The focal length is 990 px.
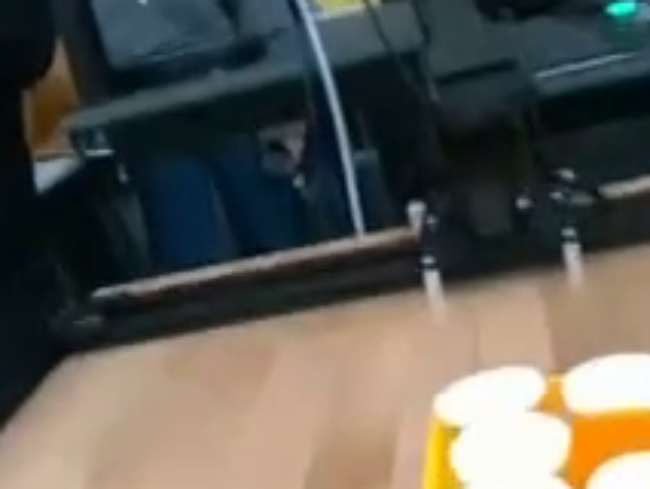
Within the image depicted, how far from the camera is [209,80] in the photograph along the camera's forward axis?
1084 mm

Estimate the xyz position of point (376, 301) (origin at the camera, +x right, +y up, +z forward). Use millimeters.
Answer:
(40, -43, 739)

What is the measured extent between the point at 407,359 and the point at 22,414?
0.27 m

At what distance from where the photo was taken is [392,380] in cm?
59.8

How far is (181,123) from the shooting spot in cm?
107.7

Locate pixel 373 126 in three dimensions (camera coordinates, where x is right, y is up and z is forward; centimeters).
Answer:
(5.4, 12.1, 106.9)

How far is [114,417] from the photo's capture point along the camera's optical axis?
648 millimetres

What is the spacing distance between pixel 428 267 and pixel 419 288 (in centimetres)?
1.9

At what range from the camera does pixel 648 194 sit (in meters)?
0.74

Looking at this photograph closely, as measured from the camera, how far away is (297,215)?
111.0cm

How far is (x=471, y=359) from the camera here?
0.60 m

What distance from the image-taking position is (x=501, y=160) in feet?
2.40

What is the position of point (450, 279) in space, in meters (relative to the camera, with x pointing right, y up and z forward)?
(0.095, -0.027, 0.737)

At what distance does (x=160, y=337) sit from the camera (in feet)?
2.55
